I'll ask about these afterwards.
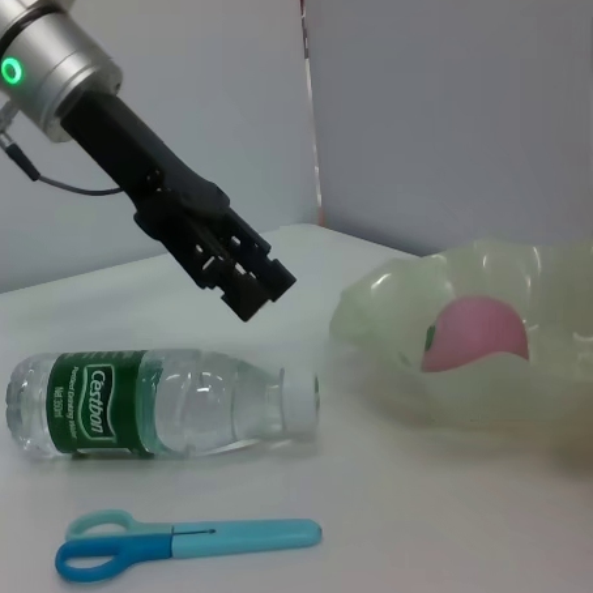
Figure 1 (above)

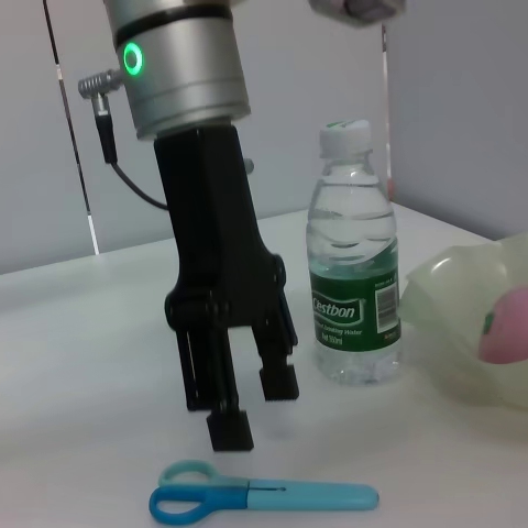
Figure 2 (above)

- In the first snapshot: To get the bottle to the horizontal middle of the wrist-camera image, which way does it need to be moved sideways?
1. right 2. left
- 1
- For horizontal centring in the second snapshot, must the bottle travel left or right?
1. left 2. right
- 1
